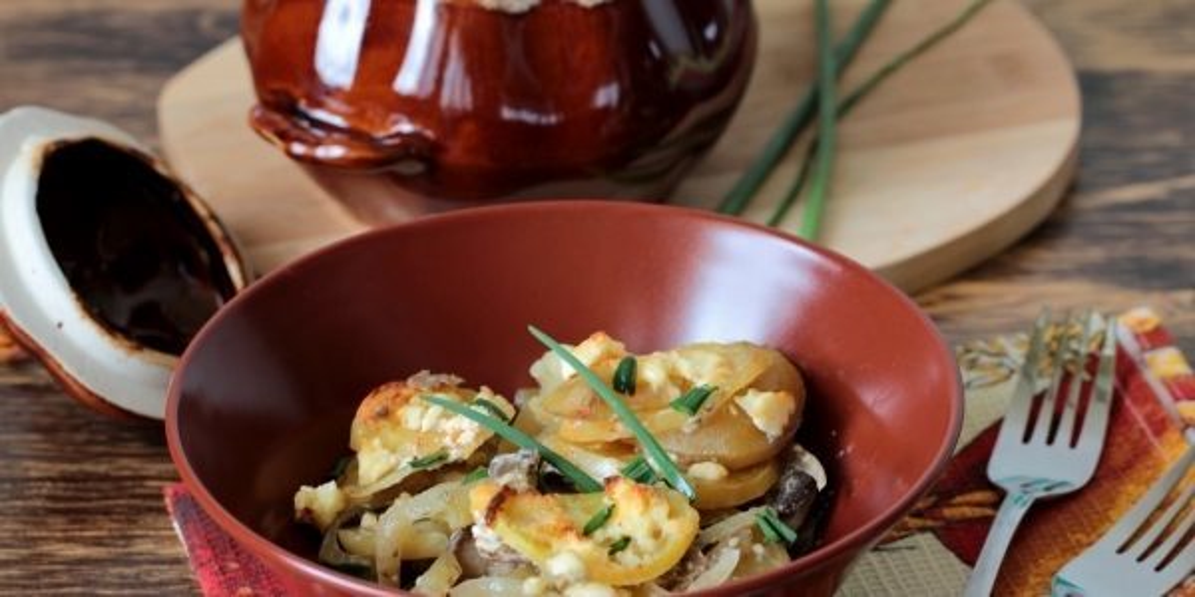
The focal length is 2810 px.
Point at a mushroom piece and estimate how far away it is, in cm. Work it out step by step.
Pixel: (797, 486)
Endpoints: (787, 524), (807, 450)
Apparent size = √((807 - 787)² + (524 - 450)²) = 77 px
Real size ≈ 1.7 cm
Distance from the camera = focal length × real size / apparent size = 2810 × 1.7 / 77 = 62.0 cm
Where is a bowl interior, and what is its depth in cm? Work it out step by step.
Pixel: (568, 291)
Endpoints: (186, 357), (939, 339)
Apparent size = √((939 - 186)² + (357 - 339)²) = 753 px
Real size ≈ 17.6 cm
Distance from the camera = focal length × real size / apparent size = 2810 × 17.6 / 753 = 65.7 cm
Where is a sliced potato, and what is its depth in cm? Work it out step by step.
Pixel: (592, 554)
Endpoints: (475, 516), (692, 540)
Apparent size = √((692 - 475)² + (540 - 516)²) = 218 px
Real size ≈ 4.5 cm
Distance from the camera = focal length × real size / apparent size = 2810 × 4.5 / 218 = 58.0 cm
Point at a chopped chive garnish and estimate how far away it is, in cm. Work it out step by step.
Pixel: (520, 442)
Endpoints: (423, 397), (600, 488)
Apparent size = √((600 - 423)² + (488 - 397)²) = 199 px
Real size ≈ 4.3 cm
Distance from the camera = focal length × real size / apparent size = 2810 × 4.3 / 199 = 60.7 cm
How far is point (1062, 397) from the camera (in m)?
0.71
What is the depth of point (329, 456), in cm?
64.9
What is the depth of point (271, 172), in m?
0.83
